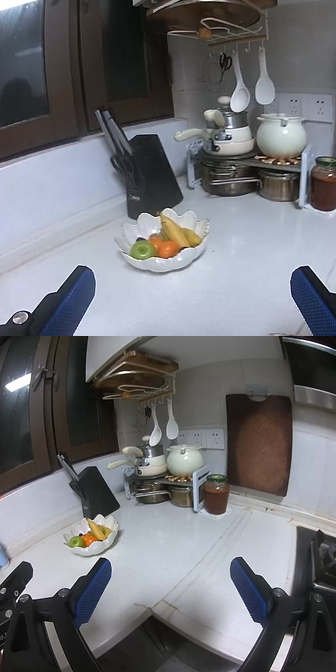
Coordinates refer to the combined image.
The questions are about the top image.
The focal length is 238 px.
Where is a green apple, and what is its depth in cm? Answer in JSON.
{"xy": [142, 248], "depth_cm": 43.2}
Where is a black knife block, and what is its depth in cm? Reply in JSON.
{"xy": [153, 173], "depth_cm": 63.0}
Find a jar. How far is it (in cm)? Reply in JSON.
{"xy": [327, 183], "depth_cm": 57.0}
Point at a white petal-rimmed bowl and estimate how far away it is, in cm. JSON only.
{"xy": [189, 257], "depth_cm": 43.5}
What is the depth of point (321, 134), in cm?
67.1
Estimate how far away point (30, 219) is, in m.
0.501
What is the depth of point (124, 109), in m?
0.704
